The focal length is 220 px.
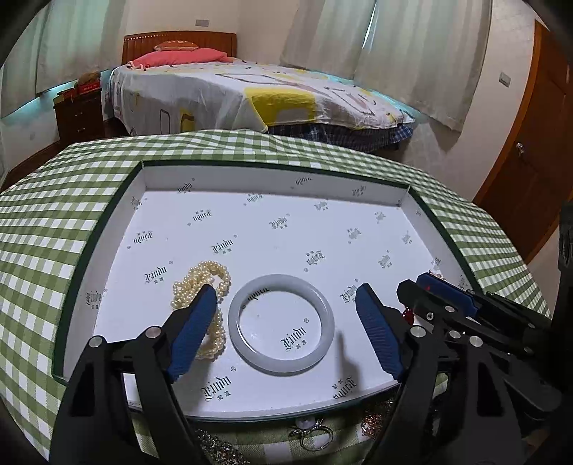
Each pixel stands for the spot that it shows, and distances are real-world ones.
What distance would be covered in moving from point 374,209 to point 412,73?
148.7cm

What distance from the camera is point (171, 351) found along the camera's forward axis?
0.064 metres

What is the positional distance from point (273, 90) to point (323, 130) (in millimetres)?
206

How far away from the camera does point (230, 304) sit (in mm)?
133

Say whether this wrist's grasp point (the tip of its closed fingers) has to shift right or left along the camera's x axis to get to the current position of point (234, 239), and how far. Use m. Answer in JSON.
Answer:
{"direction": "left", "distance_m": 0.043}

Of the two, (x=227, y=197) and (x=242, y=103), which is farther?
(x=242, y=103)

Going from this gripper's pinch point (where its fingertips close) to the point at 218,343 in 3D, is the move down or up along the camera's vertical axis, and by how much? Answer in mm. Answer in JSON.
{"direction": "down", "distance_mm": 32}

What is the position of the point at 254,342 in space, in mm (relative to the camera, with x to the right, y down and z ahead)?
(-20, 69, 124)

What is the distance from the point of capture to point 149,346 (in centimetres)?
6.1

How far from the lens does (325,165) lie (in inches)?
11.38

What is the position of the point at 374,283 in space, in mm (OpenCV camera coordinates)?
(76, 45, 177)

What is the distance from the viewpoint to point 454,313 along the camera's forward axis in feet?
0.304

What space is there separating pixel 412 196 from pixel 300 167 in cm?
15.6

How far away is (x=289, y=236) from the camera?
197 mm

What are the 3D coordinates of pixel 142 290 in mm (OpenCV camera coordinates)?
(-103, 43, 129)

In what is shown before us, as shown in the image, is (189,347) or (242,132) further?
(242,132)

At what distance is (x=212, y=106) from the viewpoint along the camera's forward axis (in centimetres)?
43.0

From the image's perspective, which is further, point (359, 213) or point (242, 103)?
point (242, 103)

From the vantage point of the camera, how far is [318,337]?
13.5cm

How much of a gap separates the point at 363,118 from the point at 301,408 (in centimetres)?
91.1

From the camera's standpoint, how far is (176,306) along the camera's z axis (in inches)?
4.63

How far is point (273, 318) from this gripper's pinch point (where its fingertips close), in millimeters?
27

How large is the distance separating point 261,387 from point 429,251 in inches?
9.03

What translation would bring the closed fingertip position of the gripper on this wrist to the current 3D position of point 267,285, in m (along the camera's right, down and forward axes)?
(-0.013, 0.005, 0.023)

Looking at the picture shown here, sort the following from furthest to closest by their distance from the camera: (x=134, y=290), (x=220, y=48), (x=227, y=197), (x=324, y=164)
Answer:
1. (x=220, y=48)
2. (x=324, y=164)
3. (x=227, y=197)
4. (x=134, y=290)

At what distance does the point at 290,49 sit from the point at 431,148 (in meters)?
1.499

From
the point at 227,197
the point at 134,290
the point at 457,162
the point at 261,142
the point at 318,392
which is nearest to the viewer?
the point at 318,392
